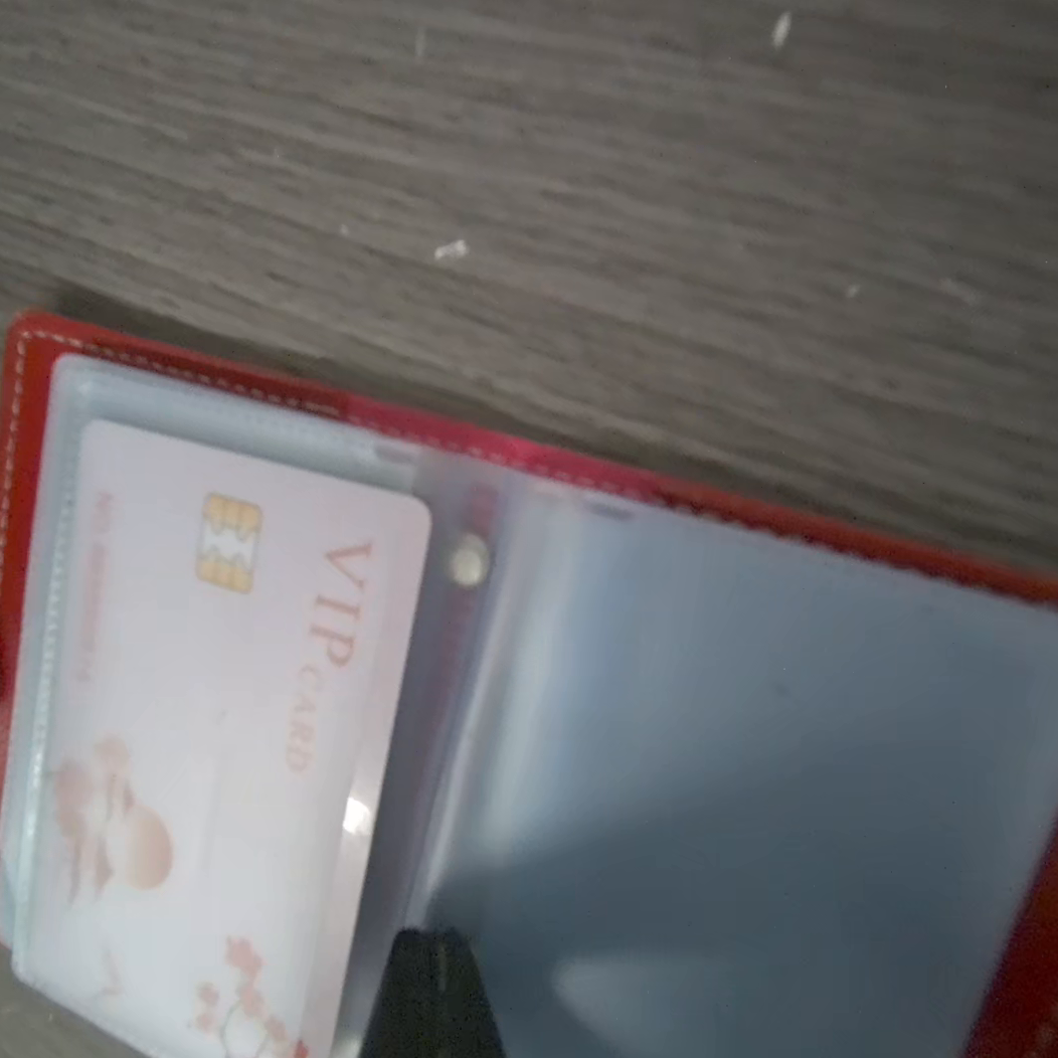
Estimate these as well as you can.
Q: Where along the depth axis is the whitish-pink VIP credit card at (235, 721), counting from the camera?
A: 9.1 cm
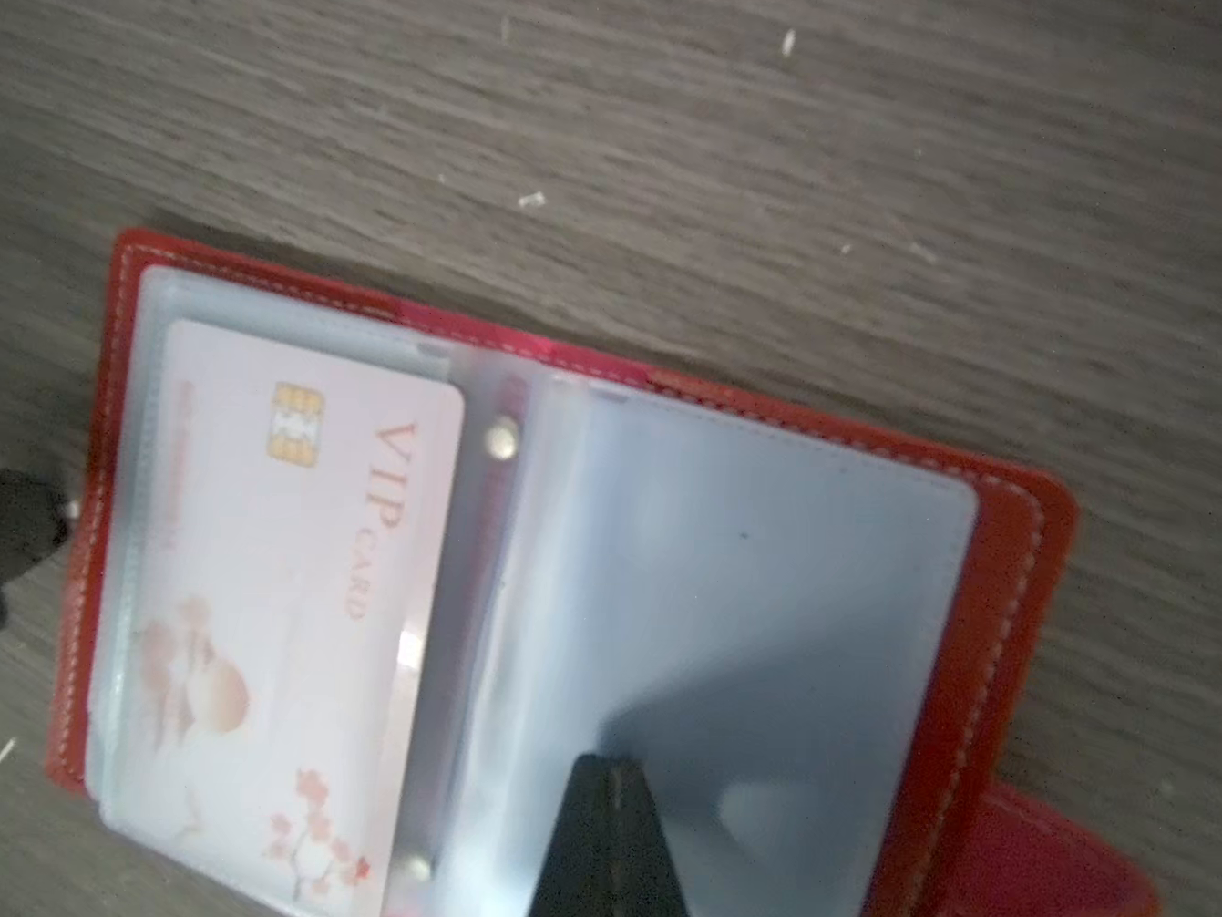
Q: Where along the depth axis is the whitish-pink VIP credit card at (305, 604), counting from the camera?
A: 9.8 cm
